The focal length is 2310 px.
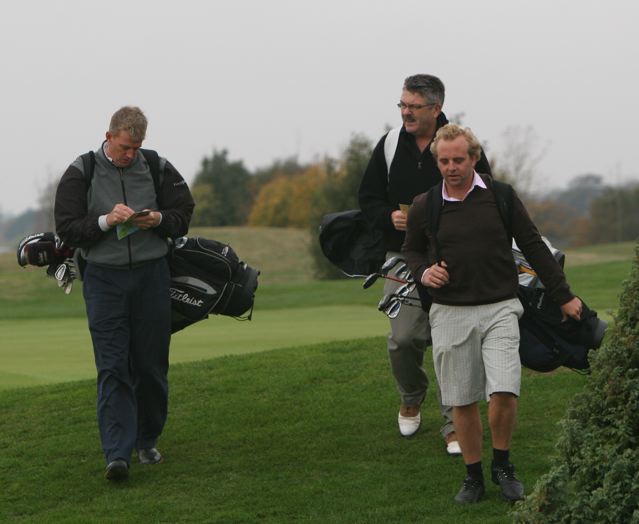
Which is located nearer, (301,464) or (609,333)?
(609,333)

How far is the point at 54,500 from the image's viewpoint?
39.5ft

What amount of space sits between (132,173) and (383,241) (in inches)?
66.2

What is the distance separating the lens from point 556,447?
7589 mm

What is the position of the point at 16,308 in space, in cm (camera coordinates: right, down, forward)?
(-551, 85, 4201)

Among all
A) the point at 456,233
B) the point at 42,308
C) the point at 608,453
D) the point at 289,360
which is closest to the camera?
the point at 608,453

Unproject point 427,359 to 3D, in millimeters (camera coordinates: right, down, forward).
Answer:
(894, 807, 19117)

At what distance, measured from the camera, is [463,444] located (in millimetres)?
11233

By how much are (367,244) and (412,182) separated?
70cm

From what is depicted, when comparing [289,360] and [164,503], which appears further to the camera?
[289,360]

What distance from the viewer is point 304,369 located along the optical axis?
18129 millimetres

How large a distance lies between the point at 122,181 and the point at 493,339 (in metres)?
2.82

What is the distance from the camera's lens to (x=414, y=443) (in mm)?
13704

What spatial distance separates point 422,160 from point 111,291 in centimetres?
194

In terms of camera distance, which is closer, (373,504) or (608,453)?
(608,453)

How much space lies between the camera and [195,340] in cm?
2506

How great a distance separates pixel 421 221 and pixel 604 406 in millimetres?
3776

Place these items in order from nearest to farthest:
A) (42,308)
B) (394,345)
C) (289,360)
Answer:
(394,345) < (289,360) < (42,308)

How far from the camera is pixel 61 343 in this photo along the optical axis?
82.4 ft

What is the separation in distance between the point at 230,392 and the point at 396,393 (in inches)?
53.0

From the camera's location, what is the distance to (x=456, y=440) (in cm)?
1309

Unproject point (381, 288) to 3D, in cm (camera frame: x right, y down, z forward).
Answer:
(113, 48, 4213)

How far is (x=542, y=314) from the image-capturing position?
1152 centimetres
